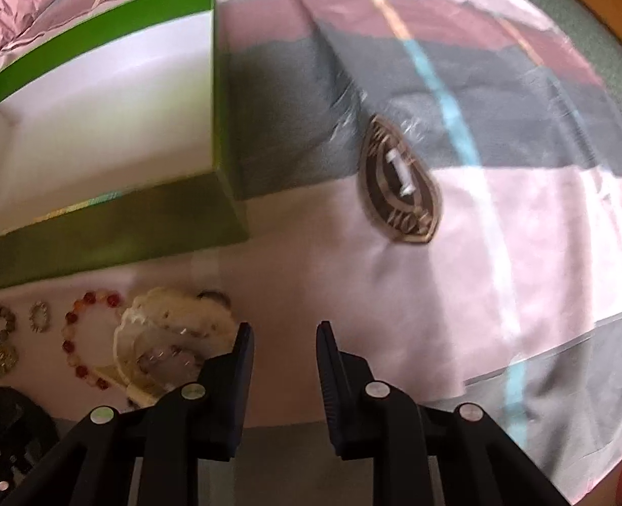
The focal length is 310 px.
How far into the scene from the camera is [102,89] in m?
0.213

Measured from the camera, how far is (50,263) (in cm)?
13.7

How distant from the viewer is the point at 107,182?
181 mm

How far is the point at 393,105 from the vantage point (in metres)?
0.204

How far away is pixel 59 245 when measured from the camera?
0.398 feet

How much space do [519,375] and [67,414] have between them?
28.3cm

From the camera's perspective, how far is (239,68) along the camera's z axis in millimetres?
218

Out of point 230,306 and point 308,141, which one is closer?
point 230,306

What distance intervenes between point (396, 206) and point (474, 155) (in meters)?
0.094

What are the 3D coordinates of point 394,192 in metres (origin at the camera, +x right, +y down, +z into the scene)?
(0.045, -0.032, 0.161)

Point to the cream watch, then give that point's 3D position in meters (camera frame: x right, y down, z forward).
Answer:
(170,323), at (-0.062, 0.032, 0.127)

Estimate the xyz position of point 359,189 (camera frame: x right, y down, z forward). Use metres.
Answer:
(0.029, -0.037, 0.182)

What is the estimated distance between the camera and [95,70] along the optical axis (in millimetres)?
205

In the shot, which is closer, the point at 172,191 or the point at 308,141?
the point at 172,191

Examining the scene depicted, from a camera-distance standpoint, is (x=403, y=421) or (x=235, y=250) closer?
(x=403, y=421)

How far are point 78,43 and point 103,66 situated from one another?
0.125ft

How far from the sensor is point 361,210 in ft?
0.583

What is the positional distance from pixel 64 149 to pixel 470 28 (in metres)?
0.436
